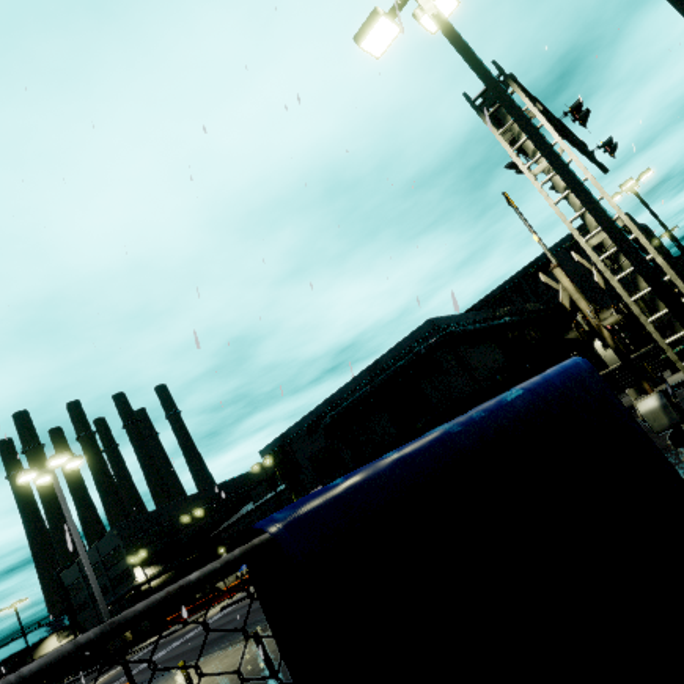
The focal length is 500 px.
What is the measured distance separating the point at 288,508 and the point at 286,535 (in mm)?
137

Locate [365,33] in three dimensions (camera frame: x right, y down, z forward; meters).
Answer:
(0.40, -5.45, 9.09)

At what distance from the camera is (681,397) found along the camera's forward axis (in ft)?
71.1

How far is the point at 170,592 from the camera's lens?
46.6 inches

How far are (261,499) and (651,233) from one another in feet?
227

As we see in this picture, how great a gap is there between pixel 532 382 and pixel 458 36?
721cm

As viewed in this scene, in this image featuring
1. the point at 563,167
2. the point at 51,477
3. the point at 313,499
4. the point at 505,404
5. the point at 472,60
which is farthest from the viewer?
the point at 51,477

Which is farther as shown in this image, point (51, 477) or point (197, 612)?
point (197, 612)

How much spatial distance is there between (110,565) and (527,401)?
80418 mm

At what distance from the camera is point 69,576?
7739 cm

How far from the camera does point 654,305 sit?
964 cm

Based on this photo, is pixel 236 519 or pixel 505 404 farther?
pixel 236 519

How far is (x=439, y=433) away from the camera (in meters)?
2.32

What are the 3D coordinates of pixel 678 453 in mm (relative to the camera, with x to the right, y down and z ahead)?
(8866, 2991, 13614)

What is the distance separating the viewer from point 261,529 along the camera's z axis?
1.54 metres

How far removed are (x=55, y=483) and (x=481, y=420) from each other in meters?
21.6

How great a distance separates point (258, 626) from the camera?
81.0ft

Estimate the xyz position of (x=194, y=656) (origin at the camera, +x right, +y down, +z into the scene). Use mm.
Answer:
(-8198, 17429, 27076)

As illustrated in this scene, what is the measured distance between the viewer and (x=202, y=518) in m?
75.6

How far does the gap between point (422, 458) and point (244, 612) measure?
38.1 m

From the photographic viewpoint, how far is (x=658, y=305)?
9.58 m

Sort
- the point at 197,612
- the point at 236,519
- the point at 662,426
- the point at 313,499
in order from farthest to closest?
the point at 236,519
the point at 197,612
the point at 662,426
the point at 313,499

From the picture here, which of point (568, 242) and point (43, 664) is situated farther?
point (568, 242)
